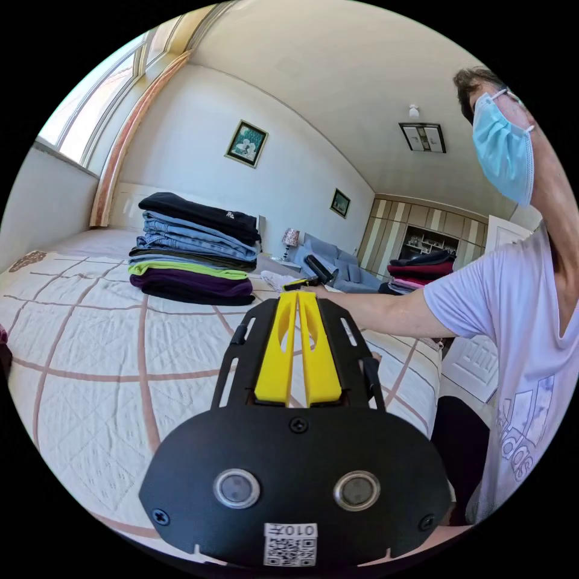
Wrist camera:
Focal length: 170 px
camera to pixel x=193, y=163 distance pls
Use centimetres. -> 126.7cm
What's the camera's distance to pixel x=166, y=171? Use centimetres. -> 113.5cm
If you measured from the camera, would pixel x=219, y=421 or pixel x=235, y=236 be closer? -> pixel x=219, y=421
Depth of pixel x=406, y=227 minus depth of pixel x=272, y=338? Use centimetres. -> 287.1cm
How far back from the lens is pixel x=414, y=249? Use centimetres. -> 302.3cm
